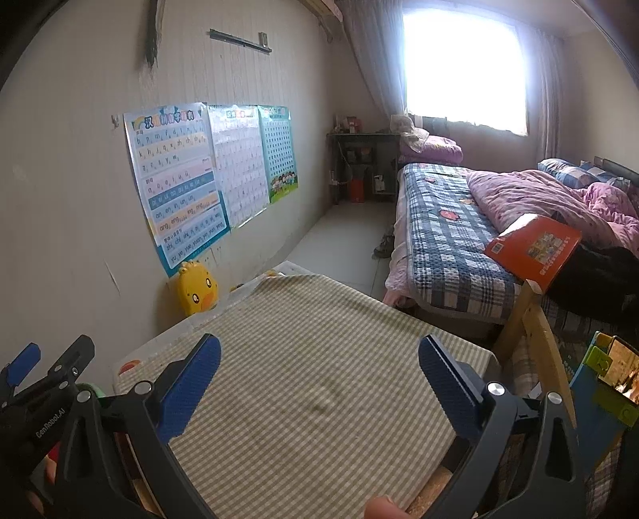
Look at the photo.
camera to the spot at pixel <234, 339> distance pls
(Unit: cm)
=> 43.5 cm
camera to the spot at pixel <205, 96> distance pls
(Unit: cm)
=> 73.0 cm
camera to the spot at pixel <263, 300> distance pls
(Unit: cm)
=> 52.7 cm
camera to the spot at pixel <444, 363> distance pls
(Unit: cm)
=> 8.1 cm
camera to the spot at pixel <390, 158> distance pls
(Unit: cm)
=> 226.2 cm
camera to the spot at pixel <424, 70> distance pls
(Unit: cm)
=> 176.3 cm
If I'm looking through this camera, how far away is the spot at pixel <240, 260> in cm?
=> 115.6 cm
Please estimate how far the spot at pixel <240, 260> lies from the spot at pixel <205, 96>. (Unit: cm)
=> 78.6 cm
